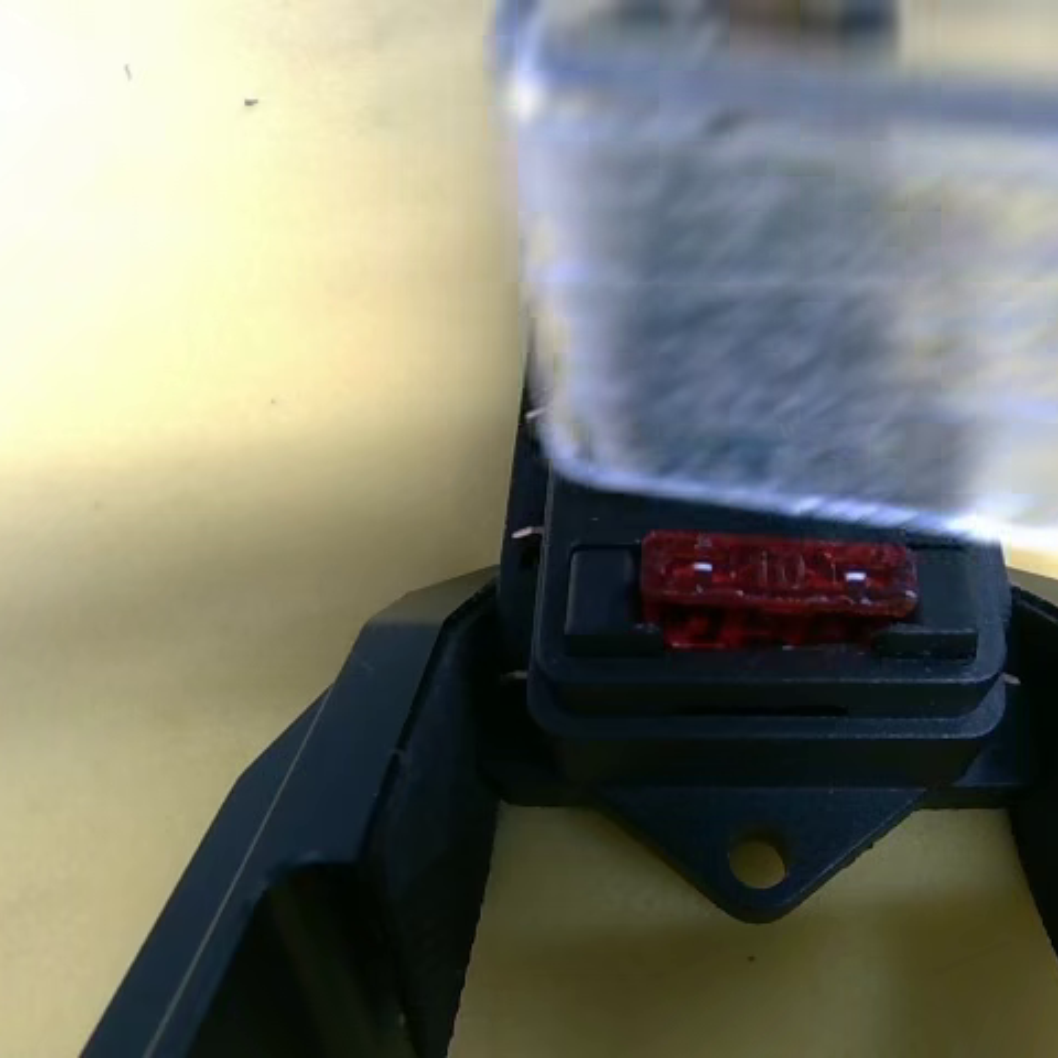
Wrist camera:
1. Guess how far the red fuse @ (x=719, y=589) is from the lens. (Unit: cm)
About 6.8 cm from the camera.
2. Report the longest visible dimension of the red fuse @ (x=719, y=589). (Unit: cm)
Roughly 2.1 cm at its longest.
